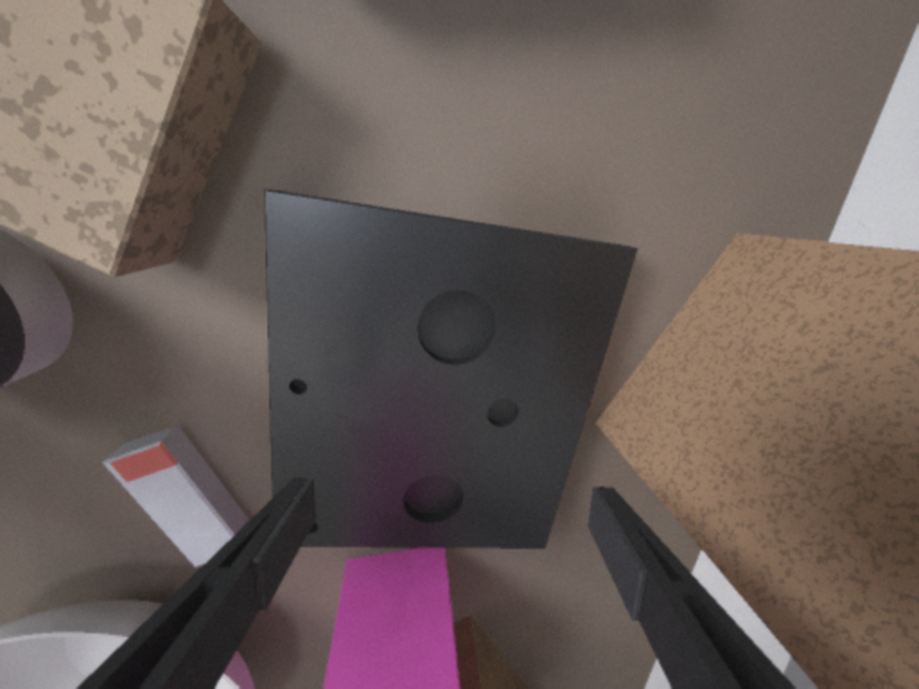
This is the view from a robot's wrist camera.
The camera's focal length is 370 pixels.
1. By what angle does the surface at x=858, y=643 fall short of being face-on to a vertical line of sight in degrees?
90
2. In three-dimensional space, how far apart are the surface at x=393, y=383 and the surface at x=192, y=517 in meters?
0.086
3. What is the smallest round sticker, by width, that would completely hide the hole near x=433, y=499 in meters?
0.023
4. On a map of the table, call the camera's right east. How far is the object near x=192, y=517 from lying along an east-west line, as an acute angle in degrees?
72
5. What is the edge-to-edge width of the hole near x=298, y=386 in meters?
0.006
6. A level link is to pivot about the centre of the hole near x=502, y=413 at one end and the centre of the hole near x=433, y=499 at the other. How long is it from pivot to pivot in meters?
0.043
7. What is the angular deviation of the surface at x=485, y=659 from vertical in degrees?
1
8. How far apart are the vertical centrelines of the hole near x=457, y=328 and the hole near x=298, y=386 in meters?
0.053
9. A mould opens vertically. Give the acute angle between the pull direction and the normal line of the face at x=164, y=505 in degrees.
0
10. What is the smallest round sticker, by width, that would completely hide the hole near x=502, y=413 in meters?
0.011
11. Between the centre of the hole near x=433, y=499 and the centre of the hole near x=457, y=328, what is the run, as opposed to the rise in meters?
0.067
